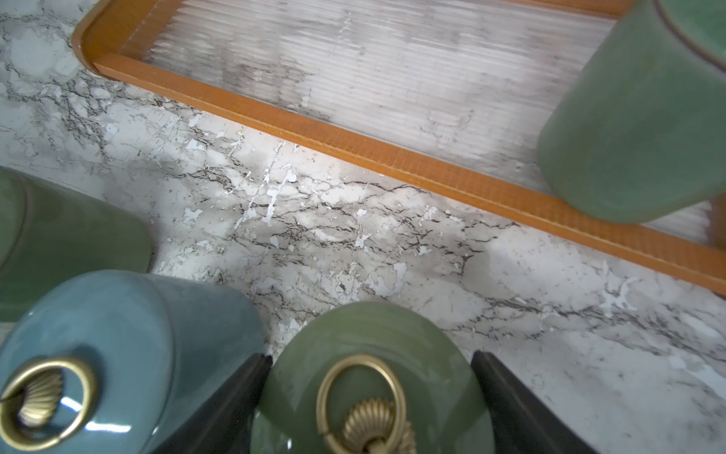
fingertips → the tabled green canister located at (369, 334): 2.5 cm
